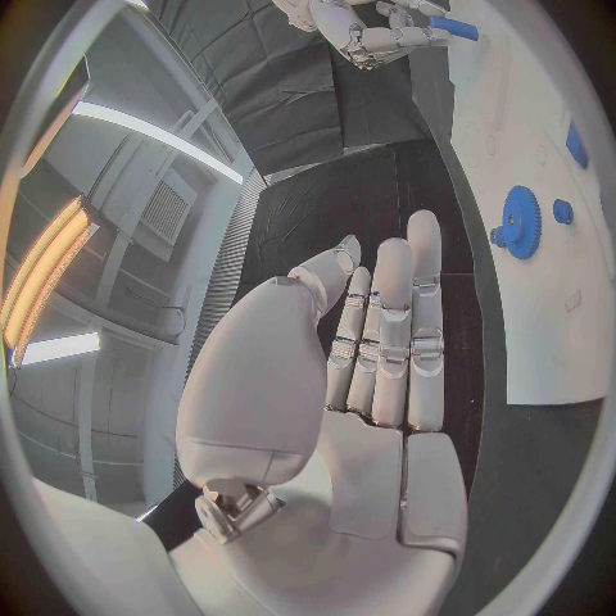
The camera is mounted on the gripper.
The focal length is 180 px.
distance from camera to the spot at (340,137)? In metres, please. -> Somewhere near 0.963m.
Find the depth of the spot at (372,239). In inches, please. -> The depth is 31.1in.
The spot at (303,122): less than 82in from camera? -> Yes.
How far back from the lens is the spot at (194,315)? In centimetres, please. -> It's roughly 135.2cm from the lens.
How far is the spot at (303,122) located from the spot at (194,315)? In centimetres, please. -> Best guess: 150.5cm.
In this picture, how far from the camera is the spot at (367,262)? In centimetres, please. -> Depth: 77.0cm.
